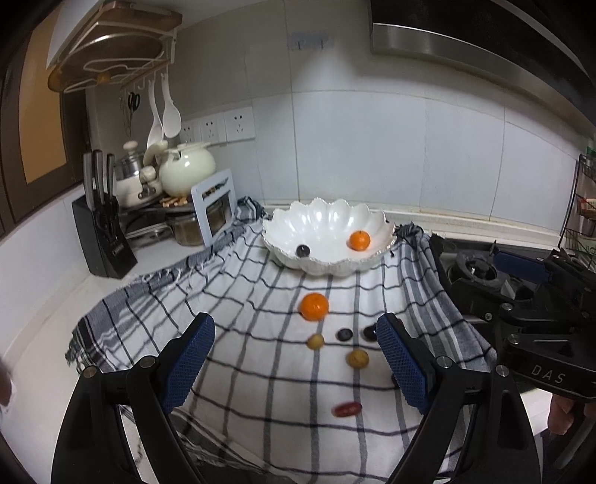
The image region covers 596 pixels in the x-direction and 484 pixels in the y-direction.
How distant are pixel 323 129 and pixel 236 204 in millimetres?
323

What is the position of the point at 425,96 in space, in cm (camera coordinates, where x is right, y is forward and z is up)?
(31.6, 39.1, 37.9)

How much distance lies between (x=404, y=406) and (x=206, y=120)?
2.488 ft

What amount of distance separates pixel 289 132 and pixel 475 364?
0.619 metres

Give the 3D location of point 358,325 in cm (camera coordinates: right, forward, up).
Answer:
(9.7, 32.8, -11.1)

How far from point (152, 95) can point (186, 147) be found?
0.687 ft

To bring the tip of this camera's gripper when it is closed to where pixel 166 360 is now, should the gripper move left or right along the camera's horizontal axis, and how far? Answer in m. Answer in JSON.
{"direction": "left", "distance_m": 0.050}

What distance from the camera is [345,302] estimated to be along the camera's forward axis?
37.2cm

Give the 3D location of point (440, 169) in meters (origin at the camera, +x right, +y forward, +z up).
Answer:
(0.380, 0.483, 0.217)

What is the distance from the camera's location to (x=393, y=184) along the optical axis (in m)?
0.542

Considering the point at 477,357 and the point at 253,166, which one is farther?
the point at 253,166

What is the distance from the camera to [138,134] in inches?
20.04

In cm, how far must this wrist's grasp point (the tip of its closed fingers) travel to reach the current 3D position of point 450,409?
9.8

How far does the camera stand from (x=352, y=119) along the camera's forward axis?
1.564 ft

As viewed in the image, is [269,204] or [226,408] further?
[269,204]

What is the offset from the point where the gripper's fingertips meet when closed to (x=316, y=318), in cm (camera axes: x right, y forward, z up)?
(3.2, 20.5, -6.5)

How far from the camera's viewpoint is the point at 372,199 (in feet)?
1.906

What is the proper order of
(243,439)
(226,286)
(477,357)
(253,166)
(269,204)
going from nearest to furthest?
(243,439) → (477,357) → (226,286) → (253,166) → (269,204)

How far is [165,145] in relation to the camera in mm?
425

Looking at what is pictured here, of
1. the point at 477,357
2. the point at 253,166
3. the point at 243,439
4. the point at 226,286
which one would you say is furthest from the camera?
the point at 253,166

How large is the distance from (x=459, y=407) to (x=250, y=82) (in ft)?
2.189

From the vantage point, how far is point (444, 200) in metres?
0.524

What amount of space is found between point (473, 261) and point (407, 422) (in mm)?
339

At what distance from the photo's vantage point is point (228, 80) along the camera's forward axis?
46.7cm

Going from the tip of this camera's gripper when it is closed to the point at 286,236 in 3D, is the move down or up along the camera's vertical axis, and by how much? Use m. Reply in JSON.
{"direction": "up", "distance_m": 0.072}

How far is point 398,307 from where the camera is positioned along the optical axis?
0.352 m

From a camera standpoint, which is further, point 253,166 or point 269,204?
point 269,204
